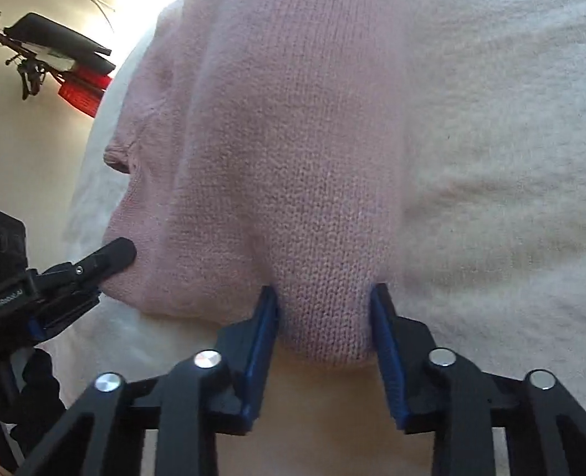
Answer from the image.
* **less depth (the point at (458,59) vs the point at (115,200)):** the point at (458,59)
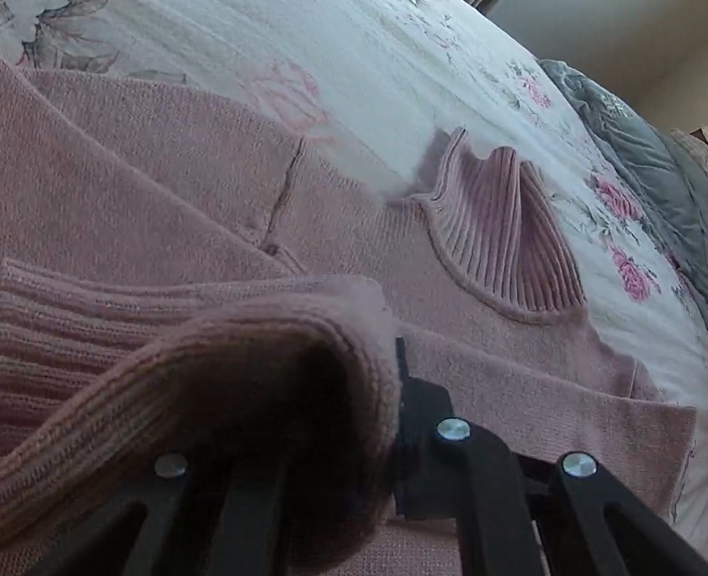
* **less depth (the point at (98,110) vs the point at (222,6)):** the point at (98,110)
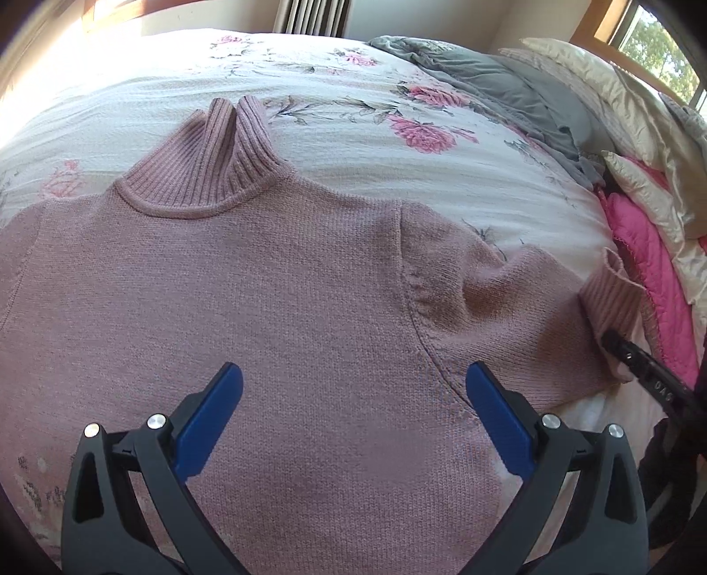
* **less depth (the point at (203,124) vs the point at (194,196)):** the point at (194,196)
